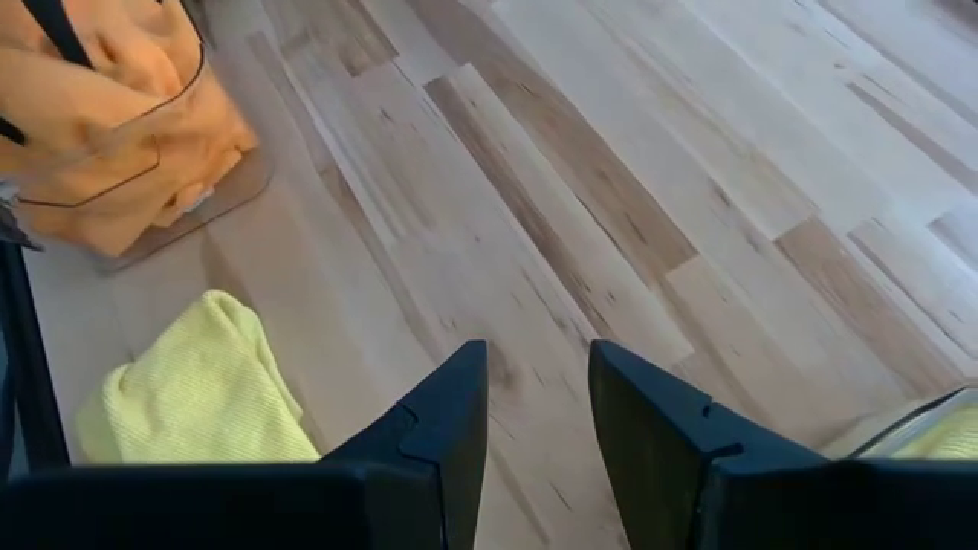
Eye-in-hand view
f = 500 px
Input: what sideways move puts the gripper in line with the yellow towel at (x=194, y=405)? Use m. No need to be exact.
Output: 0.18 metres to the left.
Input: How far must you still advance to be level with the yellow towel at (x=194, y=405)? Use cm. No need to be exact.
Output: 14 centimetres.
